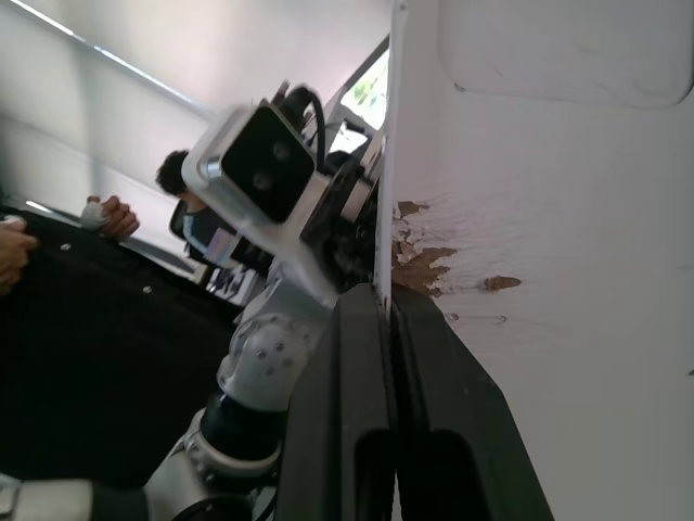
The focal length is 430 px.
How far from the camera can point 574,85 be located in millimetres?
144

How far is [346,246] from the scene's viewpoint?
0.621ft

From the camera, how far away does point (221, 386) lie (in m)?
0.273

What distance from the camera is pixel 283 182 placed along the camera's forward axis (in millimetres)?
186

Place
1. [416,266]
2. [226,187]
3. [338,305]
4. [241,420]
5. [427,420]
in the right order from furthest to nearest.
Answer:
[241,420] > [226,187] > [416,266] > [338,305] > [427,420]

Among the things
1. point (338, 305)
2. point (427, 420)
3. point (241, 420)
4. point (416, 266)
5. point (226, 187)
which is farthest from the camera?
point (241, 420)

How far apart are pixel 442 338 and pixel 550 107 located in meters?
0.107

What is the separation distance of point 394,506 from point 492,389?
2.4 centimetres

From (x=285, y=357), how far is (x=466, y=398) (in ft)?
0.668

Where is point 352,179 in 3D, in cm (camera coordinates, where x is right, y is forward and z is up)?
(0.5, 18.3, 3.4)

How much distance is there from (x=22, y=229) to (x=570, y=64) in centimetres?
110.2

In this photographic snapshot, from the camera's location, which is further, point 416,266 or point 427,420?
point 416,266

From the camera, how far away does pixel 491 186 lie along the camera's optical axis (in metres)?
0.129

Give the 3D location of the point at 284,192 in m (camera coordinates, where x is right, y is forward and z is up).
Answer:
(-0.025, 0.187, 0.029)

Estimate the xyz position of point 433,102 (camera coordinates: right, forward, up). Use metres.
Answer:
(0.029, 0.133, 0.049)

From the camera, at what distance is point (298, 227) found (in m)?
0.197

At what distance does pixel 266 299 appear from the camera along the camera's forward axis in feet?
0.861

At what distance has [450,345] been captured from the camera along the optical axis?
71 mm

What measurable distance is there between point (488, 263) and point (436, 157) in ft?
0.114

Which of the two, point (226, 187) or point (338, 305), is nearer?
point (338, 305)

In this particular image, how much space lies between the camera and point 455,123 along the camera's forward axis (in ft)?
0.433

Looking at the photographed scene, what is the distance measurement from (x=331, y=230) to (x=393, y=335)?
116 millimetres

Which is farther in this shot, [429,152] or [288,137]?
[288,137]
